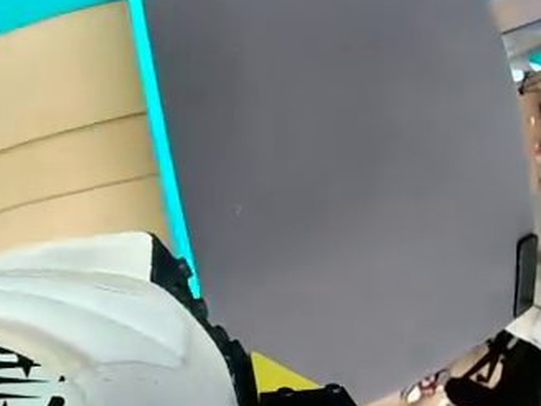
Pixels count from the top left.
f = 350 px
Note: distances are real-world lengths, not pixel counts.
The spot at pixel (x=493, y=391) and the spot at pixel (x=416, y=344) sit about 119.4 cm from each other.
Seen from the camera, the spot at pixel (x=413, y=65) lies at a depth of 44.5 cm.
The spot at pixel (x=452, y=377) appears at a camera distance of 139.9 cm.
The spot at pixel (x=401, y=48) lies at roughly 43.8 cm from the camera.
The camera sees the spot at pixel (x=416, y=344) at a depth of 46.8 cm.
